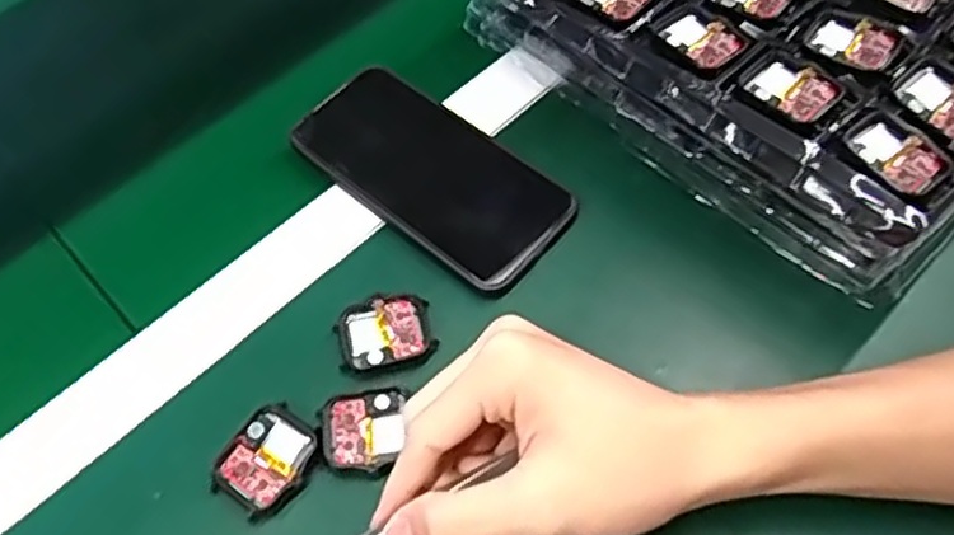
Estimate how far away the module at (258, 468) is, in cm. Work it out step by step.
Edges: (301, 420), (236, 500)
Physical size parallel to the image plane ≈ 4.7 cm
Apparent size = √((301 - 236)² + (500 - 420)²) = 103 px
Focal length ≈ 840 px
Distance from the camera = focal length × physical size / apparent size = 840 × 4.7 / 103 = 38.3 cm
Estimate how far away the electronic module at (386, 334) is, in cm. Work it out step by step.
Edges: (338, 341), (437, 341)
Physical size parallel to the image plane ≈ 4.9 cm
Apparent size = 437 - 338 = 99 px
Distance from the camera = focal length × physical size / apparent size = 840 × 4.9 / 99 = 41.6 cm
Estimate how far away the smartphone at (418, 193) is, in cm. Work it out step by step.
Edges: (329, 96), (543, 254)
Physical size parallel to the image plane ≈ 14.9 cm
Apparent size = √((543 - 329)² + (254 - 96)²) = 266 px
Distance from the camera = focal length × physical size / apparent size = 840 × 14.9 / 266 = 47.1 cm
